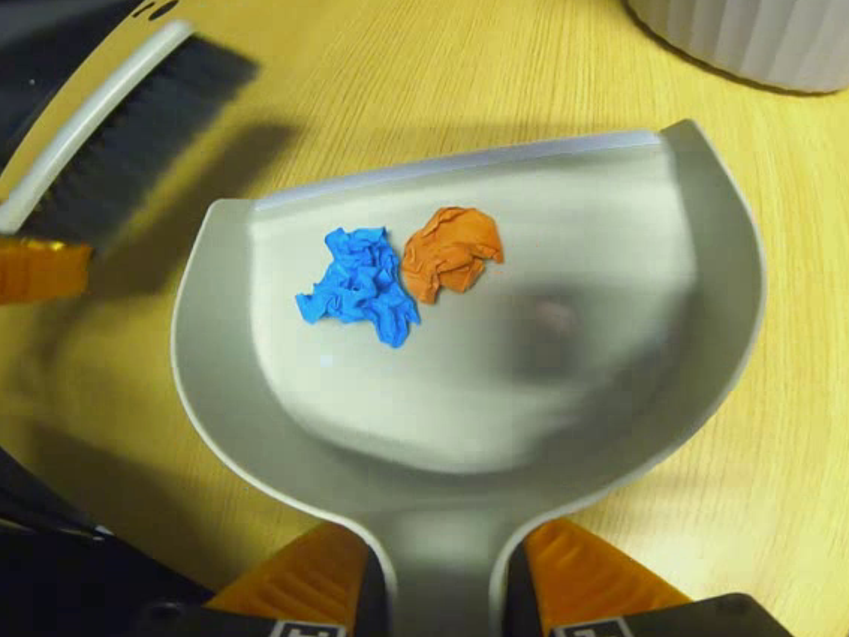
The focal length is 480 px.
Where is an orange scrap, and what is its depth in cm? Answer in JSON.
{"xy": [454, 252], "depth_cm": 17.9}
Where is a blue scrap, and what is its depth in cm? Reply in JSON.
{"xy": [358, 287], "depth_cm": 18.5}
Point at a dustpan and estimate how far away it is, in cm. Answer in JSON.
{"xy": [470, 403], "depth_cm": 16.2}
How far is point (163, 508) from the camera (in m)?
0.201
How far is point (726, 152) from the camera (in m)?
0.198
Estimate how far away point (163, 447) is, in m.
0.214
